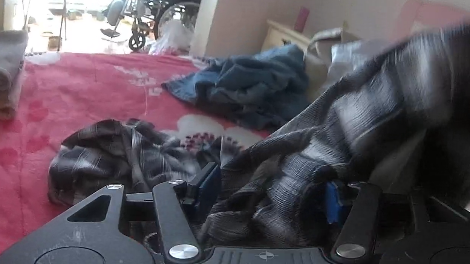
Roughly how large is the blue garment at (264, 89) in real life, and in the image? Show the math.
True size ~ 28.8 cm
Edges: (193, 104), (308, 81)
Apparent size = sqrt((308 - 193)**2 + (104 - 81)**2) = 117 px
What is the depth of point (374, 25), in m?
1.63
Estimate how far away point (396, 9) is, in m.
1.50
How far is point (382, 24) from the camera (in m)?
1.58
